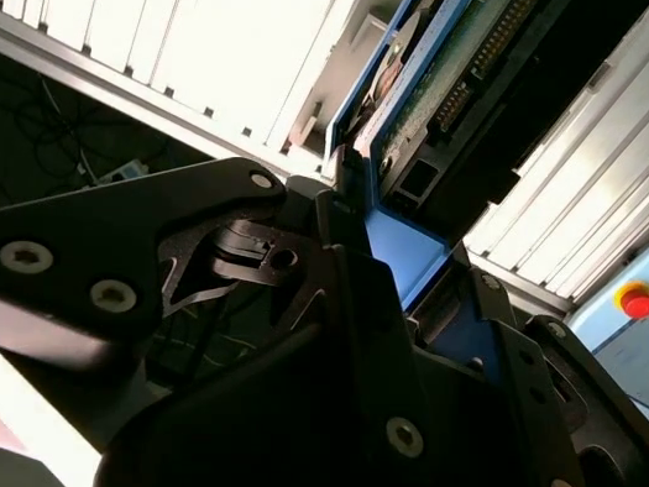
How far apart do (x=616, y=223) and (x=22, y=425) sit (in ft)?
1.788

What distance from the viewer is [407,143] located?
13.4 cm

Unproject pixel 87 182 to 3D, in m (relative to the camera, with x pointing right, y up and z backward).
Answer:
(-0.701, 0.182, -1.471)

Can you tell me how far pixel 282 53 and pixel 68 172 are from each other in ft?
4.092

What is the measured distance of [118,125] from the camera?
137.6 cm

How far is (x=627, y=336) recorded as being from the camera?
521 millimetres

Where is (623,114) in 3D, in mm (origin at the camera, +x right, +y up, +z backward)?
(277, 119, -433)

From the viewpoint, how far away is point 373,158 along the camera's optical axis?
153 mm

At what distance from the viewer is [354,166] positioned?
152 mm

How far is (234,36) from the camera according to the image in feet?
1.412

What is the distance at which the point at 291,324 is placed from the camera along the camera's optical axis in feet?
0.324

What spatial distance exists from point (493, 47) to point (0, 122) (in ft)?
5.326

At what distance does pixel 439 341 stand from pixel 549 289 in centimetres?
47.3

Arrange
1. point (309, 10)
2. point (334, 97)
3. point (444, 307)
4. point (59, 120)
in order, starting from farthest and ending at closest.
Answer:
point (59, 120) > point (334, 97) > point (309, 10) > point (444, 307)

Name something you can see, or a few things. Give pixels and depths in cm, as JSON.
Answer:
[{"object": "disk", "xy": [455, 82], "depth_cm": 11.8}, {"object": "red button", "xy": [636, 302], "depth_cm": 47.4}]

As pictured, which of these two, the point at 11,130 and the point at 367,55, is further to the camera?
the point at 11,130

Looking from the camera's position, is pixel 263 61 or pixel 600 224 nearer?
pixel 263 61

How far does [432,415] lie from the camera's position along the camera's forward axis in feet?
0.236
